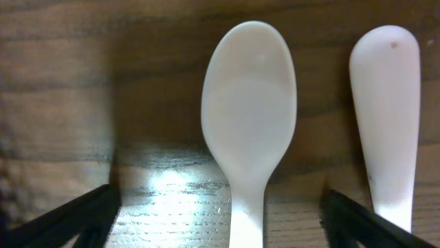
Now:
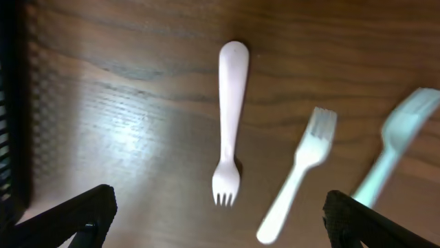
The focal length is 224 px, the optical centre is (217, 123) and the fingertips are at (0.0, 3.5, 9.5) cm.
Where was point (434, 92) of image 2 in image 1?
out of view
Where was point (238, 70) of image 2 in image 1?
[408, 78]
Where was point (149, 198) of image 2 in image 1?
out of view
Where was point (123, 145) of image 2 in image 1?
out of view
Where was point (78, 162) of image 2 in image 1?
out of view
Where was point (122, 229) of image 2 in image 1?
out of view
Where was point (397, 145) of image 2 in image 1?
out of view
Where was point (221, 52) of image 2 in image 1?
[354, 55]
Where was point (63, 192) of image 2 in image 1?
out of view
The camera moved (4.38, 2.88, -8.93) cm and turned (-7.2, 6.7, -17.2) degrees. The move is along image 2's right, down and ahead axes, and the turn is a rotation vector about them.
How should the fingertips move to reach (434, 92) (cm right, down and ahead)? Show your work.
Same point in image 1: out of view, so can't triangulate
Depth by eye: about 17.7 cm
Right of the camera: about 17.3 cm
Down from the camera: about -2.4 cm
From the fingertips = (right, down, depth) - fingertips = (17.3, -2.4, 17.7) - (0.0, 3.5, 9.5) = (17.3, -5.9, 8.2) cm
Would closing now pinch that exact spot? no
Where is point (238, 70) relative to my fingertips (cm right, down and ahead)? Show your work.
Same point in image 1: (408, 78)
Lens distortion: small
Corrected for the turn = (408, 78) rotated by (7.2, -6.7, 17.2) degrees = (378, 105)
Shift in x = 378 - 238 = 140 px
Pixels from centre = 378 - 217 = 161 px
Depth = (focal length * move right - pixels from centre * move ahead) / shift = (224 * 4.38 - 161 * (-8.93)) / 140 = (981.12 - (-1437.73)) / 140 = 2418.85 / 140 = 17.3 cm
Right of the camera = (x - centre x) * depth / focal length = (238 - 217) * 17.3 / 224 = 1.6 cm
Down from the camera = (y - centre y) * depth / focal length = (70 - 123) * 17.3 / 224 = -4.1 cm
From the fingertips = (right, down, depth) - fingertips = (1.6, -4.1, 17.3) - (0.0, 3.5, 9.5) = (1.6, -7.6, 7.8) cm
Would closing now pinch that exact spot? no
